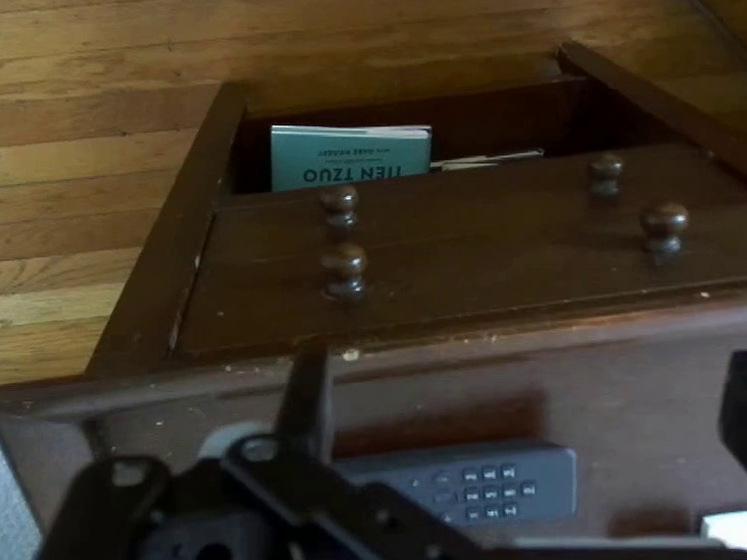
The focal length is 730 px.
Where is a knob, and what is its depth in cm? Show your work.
Pixel: (665, 219)
Edges: (664, 203), (664, 254)
Size in the image = 254 - 203 = 51 px
Physical size ≈ 2.9 cm
Distance from the camera = focal length · physical size / size in the image = 730 · 2.9 / 51 = 41.5 cm
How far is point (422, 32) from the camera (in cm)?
91.2
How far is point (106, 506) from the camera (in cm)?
10.0
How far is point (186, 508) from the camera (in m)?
0.110
